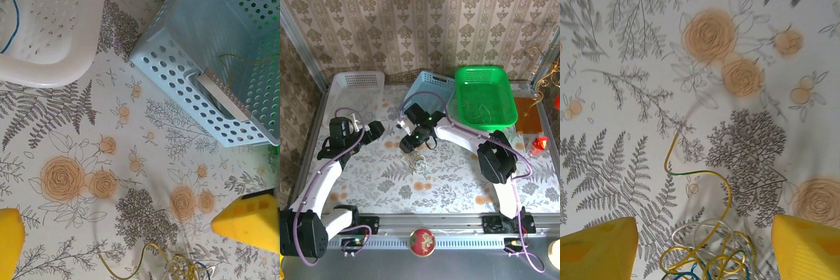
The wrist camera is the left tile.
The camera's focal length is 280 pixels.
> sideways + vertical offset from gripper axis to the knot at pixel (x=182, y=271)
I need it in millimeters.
right by 27, then down by 208
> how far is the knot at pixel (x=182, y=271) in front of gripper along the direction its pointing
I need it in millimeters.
127
